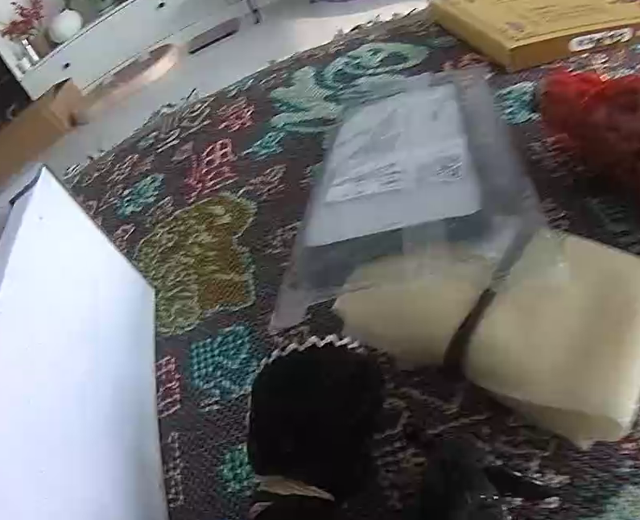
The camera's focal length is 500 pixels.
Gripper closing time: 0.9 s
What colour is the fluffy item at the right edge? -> The fluffy item at the right edge is red.
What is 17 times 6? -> 17 times 6 is 102.
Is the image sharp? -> No, the image is somewhat soft and blurry.
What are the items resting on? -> They are resting on a dark woven fabric with colourful patterns.
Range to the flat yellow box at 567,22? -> 0.287 m
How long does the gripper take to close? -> The gripper takes 0.9 s to close.
